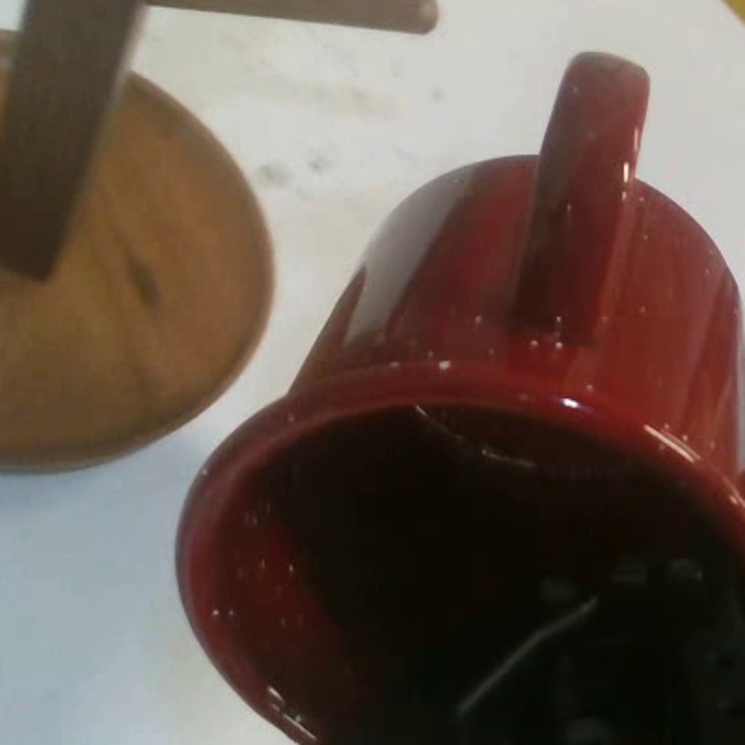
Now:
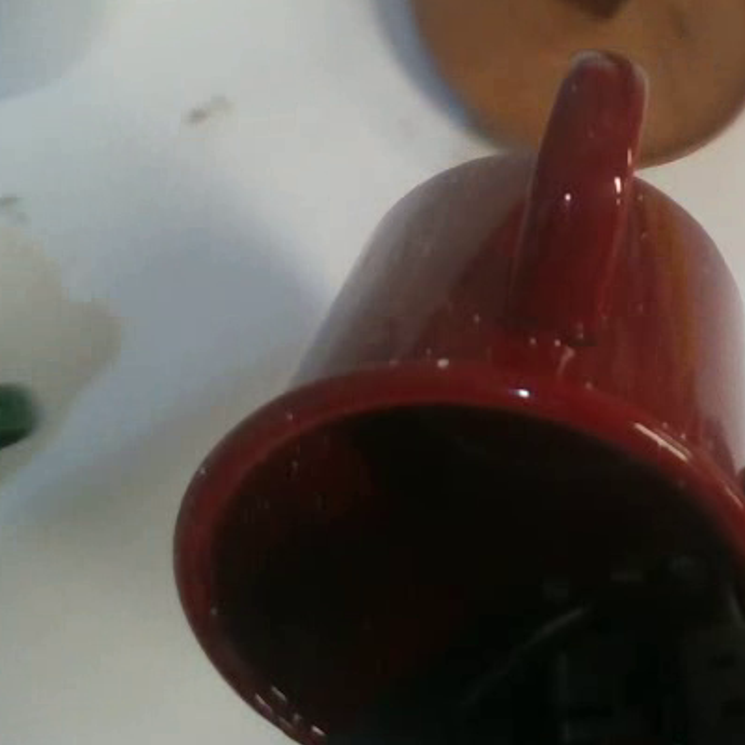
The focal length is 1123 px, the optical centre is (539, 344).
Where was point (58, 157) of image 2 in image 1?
out of view
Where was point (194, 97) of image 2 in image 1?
out of view
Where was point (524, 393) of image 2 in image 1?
moved
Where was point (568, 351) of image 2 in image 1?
moved
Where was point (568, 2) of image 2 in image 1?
out of view
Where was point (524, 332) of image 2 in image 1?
moved
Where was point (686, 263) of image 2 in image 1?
moved
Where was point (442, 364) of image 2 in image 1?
moved
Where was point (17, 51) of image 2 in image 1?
out of view
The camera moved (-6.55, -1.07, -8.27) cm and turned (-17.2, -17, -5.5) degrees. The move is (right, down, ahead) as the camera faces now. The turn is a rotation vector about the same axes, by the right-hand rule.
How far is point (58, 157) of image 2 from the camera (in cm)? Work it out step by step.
Same point in image 1: out of view, so can't triangulate
Estimated depth: about 38.7 cm
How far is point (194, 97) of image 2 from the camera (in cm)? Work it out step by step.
Same point in image 1: out of view, so can't triangulate
Estimated depth: about 40.3 cm
